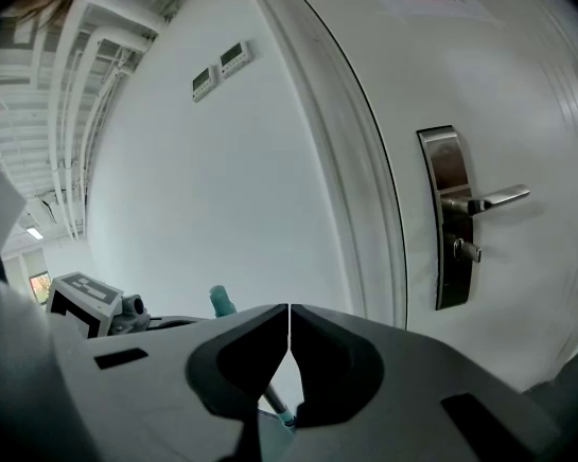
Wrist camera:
Input: Camera distance of the spot at (x=163, y=110), in m?
Output: 0.391 m
Input: How far is the spot at (x=163, y=110) located from the spot at (x=309, y=129), in m?
Output: 0.559 m
Input: how much further back is the spot at (x=226, y=101) compared to the spot at (x=355, y=132)
Measure in m.
Output: 0.081 m
Input: In the actual world, the spot at (x=423, y=248) is how far from the spot at (x=433, y=245), in m?
Output: 0.018 m
